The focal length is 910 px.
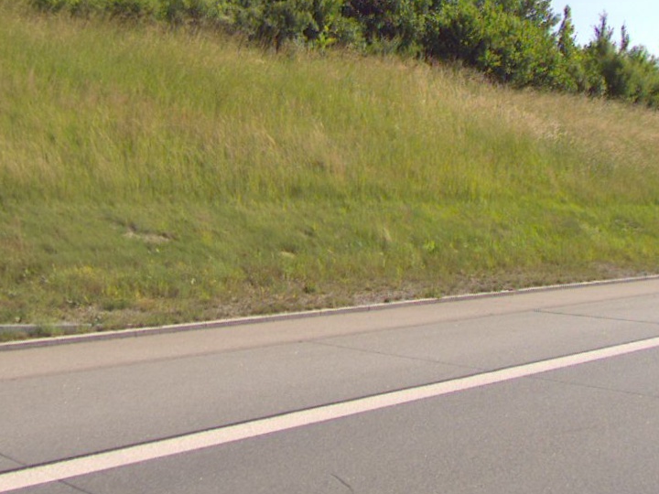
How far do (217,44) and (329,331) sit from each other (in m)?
15.6

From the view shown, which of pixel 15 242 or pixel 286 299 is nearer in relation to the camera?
pixel 15 242

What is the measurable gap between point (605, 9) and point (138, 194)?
41.0m

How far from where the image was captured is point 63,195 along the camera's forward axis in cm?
1408

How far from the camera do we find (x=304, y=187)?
18551 millimetres

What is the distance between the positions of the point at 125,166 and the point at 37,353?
742cm

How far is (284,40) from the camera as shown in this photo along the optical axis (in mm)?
28317

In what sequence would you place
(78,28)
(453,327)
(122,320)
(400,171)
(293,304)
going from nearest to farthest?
(122,320)
(453,327)
(293,304)
(78,28)
(400,171)

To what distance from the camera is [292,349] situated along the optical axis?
9.56 metres

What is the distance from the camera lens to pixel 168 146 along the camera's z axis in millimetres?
17501

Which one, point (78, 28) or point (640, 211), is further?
point (640, 211)

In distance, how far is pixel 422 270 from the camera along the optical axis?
17.1 m

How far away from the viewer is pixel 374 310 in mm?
13388

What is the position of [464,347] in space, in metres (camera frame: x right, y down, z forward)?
(1.40, 1.02, 10.11)

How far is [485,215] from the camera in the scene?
22.2 meters

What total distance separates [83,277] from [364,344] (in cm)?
411

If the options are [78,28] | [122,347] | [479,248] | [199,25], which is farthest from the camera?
[199,25]

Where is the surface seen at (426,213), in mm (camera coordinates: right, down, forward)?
(2030, -715, 20342)

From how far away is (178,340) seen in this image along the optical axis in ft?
33.1

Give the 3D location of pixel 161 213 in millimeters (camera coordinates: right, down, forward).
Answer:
(-2835, -537, 15020)

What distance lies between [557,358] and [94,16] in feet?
58.2

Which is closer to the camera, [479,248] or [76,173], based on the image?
[76,173]

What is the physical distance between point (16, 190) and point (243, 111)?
909 cm
